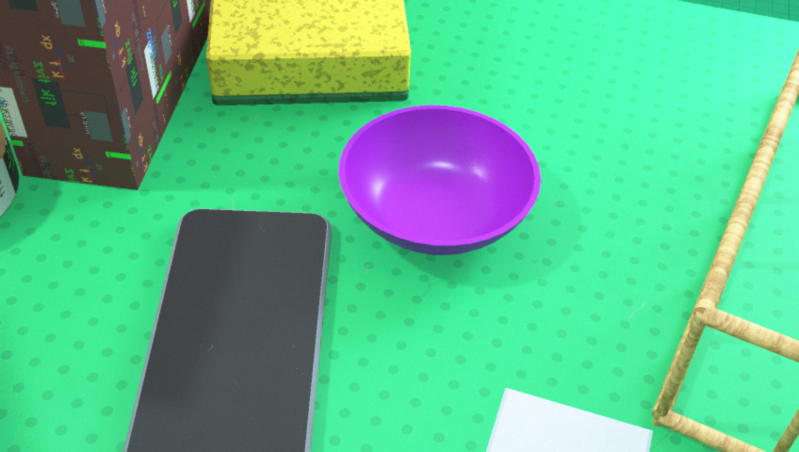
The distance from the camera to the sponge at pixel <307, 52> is 0.53 meters.
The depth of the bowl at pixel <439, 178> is 0.51 meters.
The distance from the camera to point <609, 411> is 0.42 meters.
